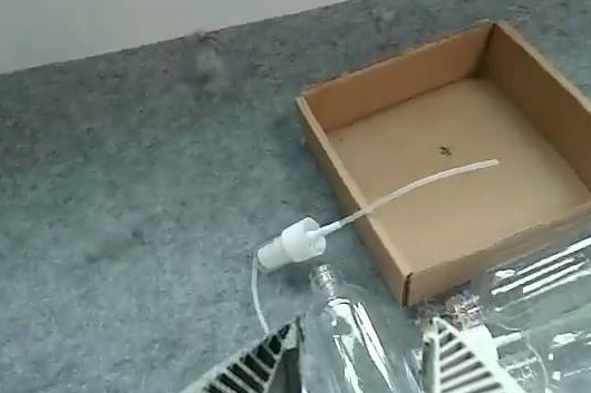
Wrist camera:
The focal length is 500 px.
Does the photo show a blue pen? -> Nope.
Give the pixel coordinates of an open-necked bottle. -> (351,351)
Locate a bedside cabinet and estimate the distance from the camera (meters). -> I can't tell, because I don't see any bedside cabinet.
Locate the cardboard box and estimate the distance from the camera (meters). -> (351,203), 0.29m
